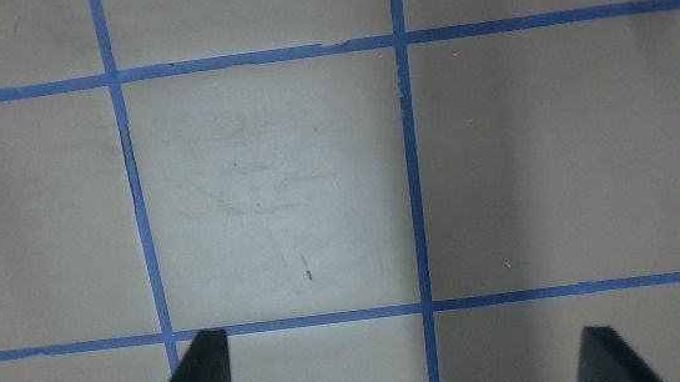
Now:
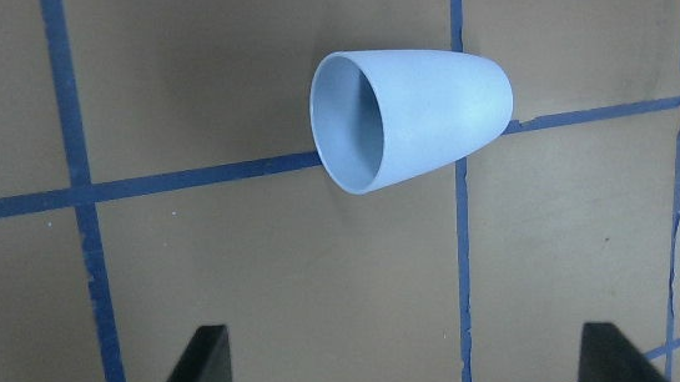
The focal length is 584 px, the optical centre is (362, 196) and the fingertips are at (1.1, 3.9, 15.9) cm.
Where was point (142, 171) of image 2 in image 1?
[440, 24]
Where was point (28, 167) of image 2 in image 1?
[368, 20]
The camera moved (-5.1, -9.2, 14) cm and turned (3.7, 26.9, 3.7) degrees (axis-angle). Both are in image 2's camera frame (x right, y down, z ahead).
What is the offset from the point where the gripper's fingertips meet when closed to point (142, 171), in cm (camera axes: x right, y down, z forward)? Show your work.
In image 1: (440, 24)
Lens distortion: small
Corrected for the turn = (440, 24) rotated by (-3.7, -26.9, -3.7) degrees = (148, 61)
Shift in y = 61 − 171 = -110 px
Pixels from centre = 61 − 196 = -135 px
Depth = (focal length × move down − pixels from centre × move ahead) ÷ shift = (584 × (-9.2) − (-135) × 14) ÷ (-110) = (-5372.8 − (-1890)) ÷ (-110) = -3482.8 ÷ (-110) = 31.7 cm
Right of the camera = (x − centre x) × depth ÷ focal length = (142 − 362) × 31.7 ÷ 584 = -11.9 cm
Down from the camera = (y − centre y) × depth ÷ focal length = (171 − 196) × 31.7 ÷ 584 = -1.4 cm
From the fingertips = (right, down, depth) − fingertips = (-11.9, -1.4, 31.7) − (1.1, 3.9, 15.9) = (-13.0, -5.3, 15.8) cm
Is that point where the fingertips would close? no
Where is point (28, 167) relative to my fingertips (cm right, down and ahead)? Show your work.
In image 1: (368, 20)
Lens distortion: small
Corrected for the turn = (368, 20) rotated by (-3.7, -26.9, -3.7) degrees = (64, 52)
Shift in y = 52 − 167 = -115 px
Pixels from centre = 52 − 196 = -144 px
Depth = (focal length × move down − pixels from centre × move ahead) ÷ shift = (584 × (-9.2) − (-144) × 14) ÷ (-115) = (-5372.8 − (-2016)) ÷ (-115) = -3356.8 ÷ (-115) = 29.2 cm
Right of the camera = (x − centre x) × depth ÷ focal length = (28 − 362) × 29.2 ÷ 584 = -16.7 cm
Down from the camera = (y − centre y) × depth ÷ focal length = (167 − 196) × 29.2 ÷ 584 = -1.4 cm
From the fingertips = (right, down, depth) − fingertips = (-16.7, -1.4, 29.2) − (1.1, 3.9, 15.9) = (-17.8, -5.3, 13.3) cm
Is that point where the fingertips would close? no
